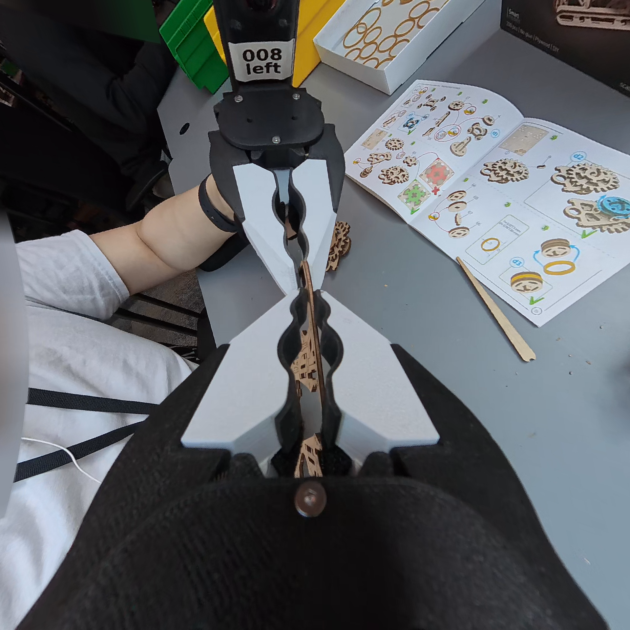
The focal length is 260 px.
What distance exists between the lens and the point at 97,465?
275 mm

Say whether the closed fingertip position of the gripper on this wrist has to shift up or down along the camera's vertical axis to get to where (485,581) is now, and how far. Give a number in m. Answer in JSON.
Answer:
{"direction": "down", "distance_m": 0.054}

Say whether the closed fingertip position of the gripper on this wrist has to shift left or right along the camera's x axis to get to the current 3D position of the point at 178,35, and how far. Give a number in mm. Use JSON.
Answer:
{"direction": "left", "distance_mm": 332}

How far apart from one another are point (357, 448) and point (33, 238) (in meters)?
3.025

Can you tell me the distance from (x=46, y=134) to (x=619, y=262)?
1.585m

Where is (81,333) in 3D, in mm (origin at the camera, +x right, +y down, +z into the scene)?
(-293, 23, 331)

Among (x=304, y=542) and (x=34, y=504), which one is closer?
(x=304, y=542)

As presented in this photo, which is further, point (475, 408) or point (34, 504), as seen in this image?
point (34, 504)

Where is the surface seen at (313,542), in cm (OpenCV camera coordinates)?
(0.0, 3.8, 4.5)

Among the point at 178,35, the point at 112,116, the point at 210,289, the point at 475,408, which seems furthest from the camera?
the point at 112,116

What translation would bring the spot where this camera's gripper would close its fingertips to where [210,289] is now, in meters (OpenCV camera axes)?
(-0.163, -0.027, 0.263)

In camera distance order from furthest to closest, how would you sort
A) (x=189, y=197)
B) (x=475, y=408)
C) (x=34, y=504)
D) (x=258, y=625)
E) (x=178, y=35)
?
1. (x=178, y=35)
2. (x=189, y=197)
3. (x=34, y=504)
4. (x=475, y=408)
5. (x=258, y=625)

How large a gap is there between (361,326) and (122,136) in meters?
1.166

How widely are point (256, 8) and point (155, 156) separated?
3.774ft

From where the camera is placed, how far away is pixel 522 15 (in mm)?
261

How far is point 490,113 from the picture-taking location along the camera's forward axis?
25.9cm

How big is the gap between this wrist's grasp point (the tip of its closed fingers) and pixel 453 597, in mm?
128

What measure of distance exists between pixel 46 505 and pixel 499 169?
1.706 ft

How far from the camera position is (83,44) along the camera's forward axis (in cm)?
70.3

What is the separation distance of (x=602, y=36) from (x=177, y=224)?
442 mm

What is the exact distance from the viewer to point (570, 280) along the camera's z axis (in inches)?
8.01

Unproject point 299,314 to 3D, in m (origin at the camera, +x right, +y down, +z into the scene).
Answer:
(-0.007, 0.000, 0.121)

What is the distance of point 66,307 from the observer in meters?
0.350

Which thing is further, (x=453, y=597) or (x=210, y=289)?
(x=210, y=289)

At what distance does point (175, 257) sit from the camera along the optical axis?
1.251 ft

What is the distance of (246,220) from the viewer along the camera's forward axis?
0.535 feet

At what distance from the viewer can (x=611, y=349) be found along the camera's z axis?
18.3 cm
